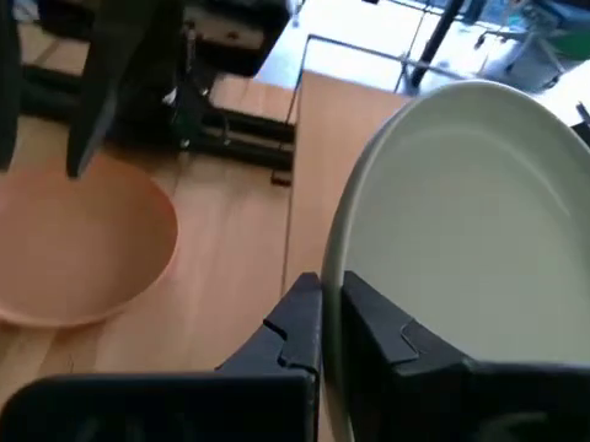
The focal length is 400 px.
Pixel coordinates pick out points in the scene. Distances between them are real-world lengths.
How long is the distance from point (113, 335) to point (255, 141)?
0.285m

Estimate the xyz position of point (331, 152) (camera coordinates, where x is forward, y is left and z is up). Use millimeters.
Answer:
(317, -29, 54)

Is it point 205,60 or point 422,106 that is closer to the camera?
point 422,106

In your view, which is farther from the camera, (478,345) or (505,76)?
(505,76)

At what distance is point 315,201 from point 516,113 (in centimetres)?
13.8

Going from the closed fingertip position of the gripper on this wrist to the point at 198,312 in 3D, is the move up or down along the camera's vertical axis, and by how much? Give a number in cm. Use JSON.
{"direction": "down", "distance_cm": 6.5}

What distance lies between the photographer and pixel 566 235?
7.36 inches

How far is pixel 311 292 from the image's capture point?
90 mm

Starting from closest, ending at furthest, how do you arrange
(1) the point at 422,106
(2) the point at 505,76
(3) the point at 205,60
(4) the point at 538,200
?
(1) the point at 422,106 < (4) the point at 538,200 < (3) the point at 205,60 < (2) the point at 505,76

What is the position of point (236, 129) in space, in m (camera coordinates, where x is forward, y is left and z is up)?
(0.514, 0.075, 0.118)

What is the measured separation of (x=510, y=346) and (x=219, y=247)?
30.4 centimetres

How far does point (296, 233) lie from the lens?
0.257 meters

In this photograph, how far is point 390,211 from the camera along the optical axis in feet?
0.460

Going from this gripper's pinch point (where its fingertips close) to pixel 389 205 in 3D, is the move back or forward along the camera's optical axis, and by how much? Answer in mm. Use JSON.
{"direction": "forward", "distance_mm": 31}

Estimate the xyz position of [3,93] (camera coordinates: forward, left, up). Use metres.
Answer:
(0.127, 0.094, 0.041)

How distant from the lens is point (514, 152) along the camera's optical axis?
0.180 meters

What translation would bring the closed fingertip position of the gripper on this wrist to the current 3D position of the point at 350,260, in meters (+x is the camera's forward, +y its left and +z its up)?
(0.015, -0.008, 0.006)

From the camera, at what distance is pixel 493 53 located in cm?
316.6

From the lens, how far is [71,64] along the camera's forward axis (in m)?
0.523

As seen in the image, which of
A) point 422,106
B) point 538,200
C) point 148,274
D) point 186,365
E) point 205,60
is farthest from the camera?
point 148,274

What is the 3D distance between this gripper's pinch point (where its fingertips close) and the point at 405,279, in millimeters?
42

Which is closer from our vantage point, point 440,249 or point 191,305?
point 440,249

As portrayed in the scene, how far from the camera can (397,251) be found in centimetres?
14.0

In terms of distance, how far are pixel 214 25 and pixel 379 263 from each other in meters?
0.132

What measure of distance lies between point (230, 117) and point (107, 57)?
38.0cm

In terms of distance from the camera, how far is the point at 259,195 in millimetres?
470

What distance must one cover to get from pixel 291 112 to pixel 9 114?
46.4cm
